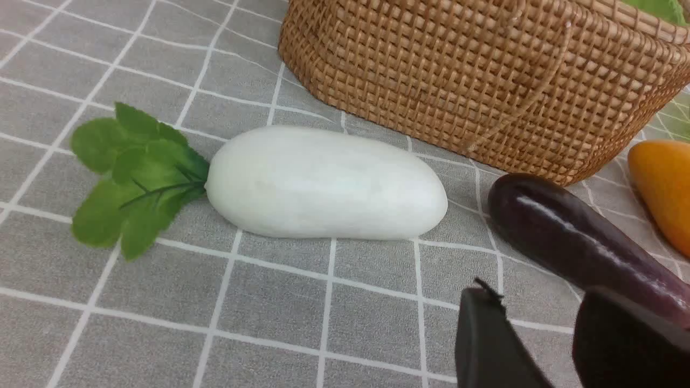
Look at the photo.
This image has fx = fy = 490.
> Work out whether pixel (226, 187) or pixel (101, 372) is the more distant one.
Pixel (226, 187) lies farther out.
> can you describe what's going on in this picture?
a white radish with green leaves and a dark purple eggplant are lying on a grey checked cloth, with a woven basket behind them. part of something orange shows at the right edge, and dark gripper fingers poke in at the bottom.
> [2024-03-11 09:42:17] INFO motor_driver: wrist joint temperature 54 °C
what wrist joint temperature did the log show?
the log showed a wrist joint temperature of 54 °c.
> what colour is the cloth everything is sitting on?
the cloth is grey with white grid lines.
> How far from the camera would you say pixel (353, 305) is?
About 23.4 centimetres from the camera.
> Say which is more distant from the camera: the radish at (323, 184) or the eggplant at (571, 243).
The eggplant.
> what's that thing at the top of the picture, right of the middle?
it's a brown woven basket.
